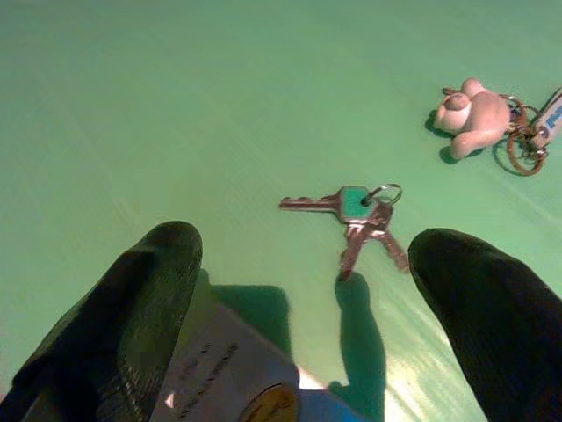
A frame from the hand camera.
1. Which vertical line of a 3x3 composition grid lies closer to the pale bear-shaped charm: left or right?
Right.
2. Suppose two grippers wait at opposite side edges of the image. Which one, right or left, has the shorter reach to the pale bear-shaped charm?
Right.
